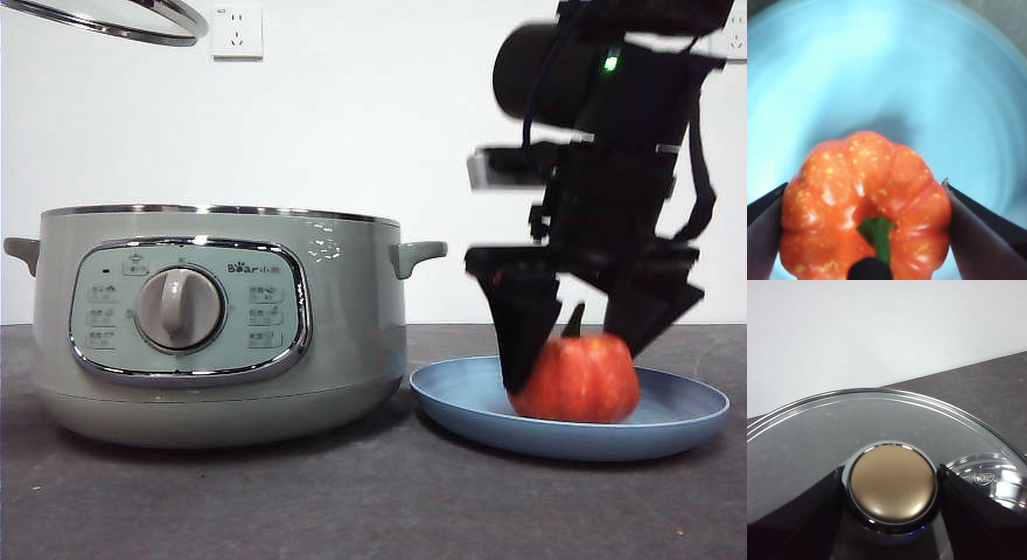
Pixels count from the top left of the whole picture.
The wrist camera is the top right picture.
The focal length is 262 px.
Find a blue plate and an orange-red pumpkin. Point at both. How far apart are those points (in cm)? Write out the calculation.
Blue plate: pixel (860, 70), depth ≈ 16.2 cm
Orange-red pumpkin: pixel (860, 199), depth ≈ 10.3 cm
Gap across the image ≈ 6.6 cm
Depth gap = 16.2 − 10.3 = 5.9 cm
Straight-line distance = √(gap across the image² + depth gap²) = √(6.6² + 5.9²) = 8.9 cm
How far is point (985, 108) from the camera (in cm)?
16.3
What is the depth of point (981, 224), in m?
0.092
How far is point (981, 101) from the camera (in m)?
0.163
